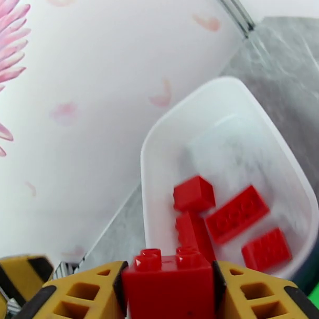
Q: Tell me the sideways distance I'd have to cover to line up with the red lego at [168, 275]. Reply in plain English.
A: Roughly 0.2 cm left for the red lego at [168, 275].
